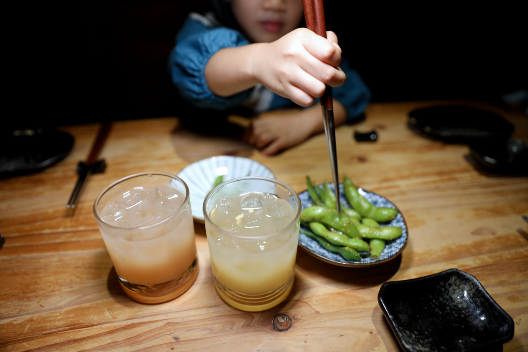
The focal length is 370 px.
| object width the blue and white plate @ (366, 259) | 10.3 centimetres |
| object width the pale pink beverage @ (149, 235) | 7.5 centimetres |
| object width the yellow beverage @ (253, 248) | 7.0 centimetres |
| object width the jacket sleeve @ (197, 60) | 12.1 centimetres |
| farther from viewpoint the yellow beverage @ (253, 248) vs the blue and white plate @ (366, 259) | the blue and white plate |
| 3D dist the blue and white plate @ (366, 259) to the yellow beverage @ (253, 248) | 12.2 centimetres |
